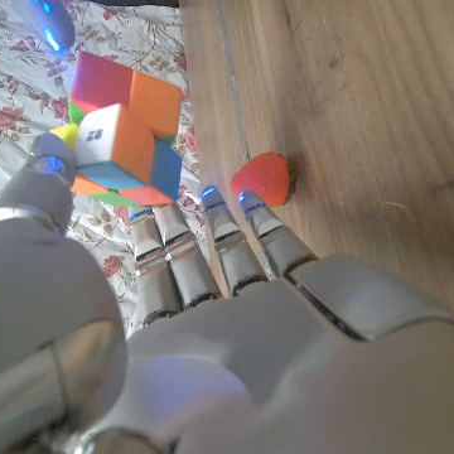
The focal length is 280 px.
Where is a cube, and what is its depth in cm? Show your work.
Position in the image: (116, 139)
Endpoints: (76, 147), (154, 147)
Apparent size = 154 - 76 = 78 px
Actual size ≈ 3.2 cm
Distance = focal length × actual size / apparent size = 280 × 3.2 / 78 = 11.5 cm
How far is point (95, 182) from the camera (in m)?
0.126
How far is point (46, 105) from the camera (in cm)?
58.5
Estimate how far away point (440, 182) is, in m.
0.112
